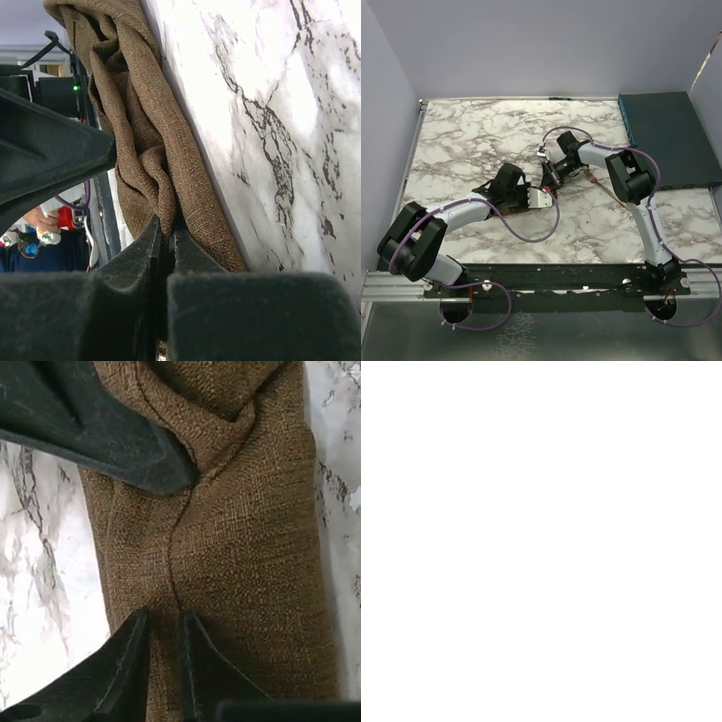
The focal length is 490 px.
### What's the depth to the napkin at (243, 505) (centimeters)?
Around 14.0 cm

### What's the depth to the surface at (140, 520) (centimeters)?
Around 16.0 cm

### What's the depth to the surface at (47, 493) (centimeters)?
Around 19.7 cm

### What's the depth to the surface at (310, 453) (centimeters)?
Around 13.9 cm

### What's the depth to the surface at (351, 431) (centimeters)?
Around 14.1 cm

